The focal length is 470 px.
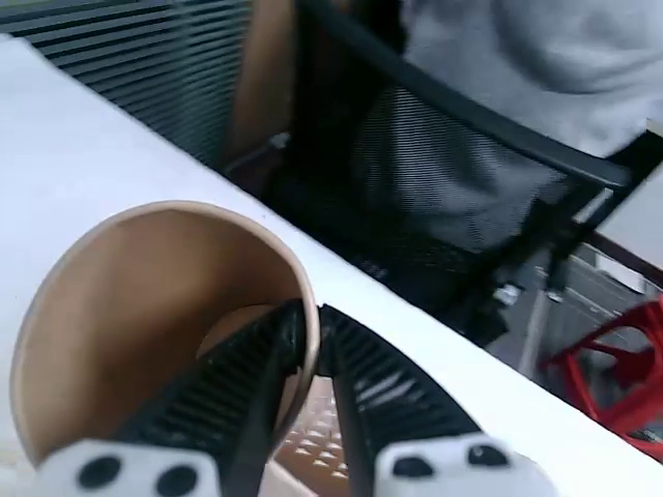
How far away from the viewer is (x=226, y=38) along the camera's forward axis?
1.015 m

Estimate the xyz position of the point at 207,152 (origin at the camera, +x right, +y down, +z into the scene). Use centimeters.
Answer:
(-34.5, -24.8, 120.8)

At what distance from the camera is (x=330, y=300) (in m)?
0.488

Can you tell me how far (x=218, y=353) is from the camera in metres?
0.106

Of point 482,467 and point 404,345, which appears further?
point 404,345

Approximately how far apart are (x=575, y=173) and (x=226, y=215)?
17.70 inches

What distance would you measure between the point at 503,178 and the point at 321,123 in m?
0.290

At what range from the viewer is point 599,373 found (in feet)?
4.927

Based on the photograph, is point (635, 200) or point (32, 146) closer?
point (32, 146)

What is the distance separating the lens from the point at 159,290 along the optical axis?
165 millimetres

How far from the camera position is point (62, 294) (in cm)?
13.1

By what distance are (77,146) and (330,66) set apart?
0.330 m

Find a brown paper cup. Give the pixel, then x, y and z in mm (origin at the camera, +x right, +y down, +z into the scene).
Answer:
(136, 301), at (-69, 18, 157)

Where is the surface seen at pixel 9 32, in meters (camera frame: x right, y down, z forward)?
(-0.472, -0.308, 0.658)

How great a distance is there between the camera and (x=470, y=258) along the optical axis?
749mm

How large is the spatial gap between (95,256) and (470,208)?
1.959 feet

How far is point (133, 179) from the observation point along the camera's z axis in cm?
52.6

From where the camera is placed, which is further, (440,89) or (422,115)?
(422,115)
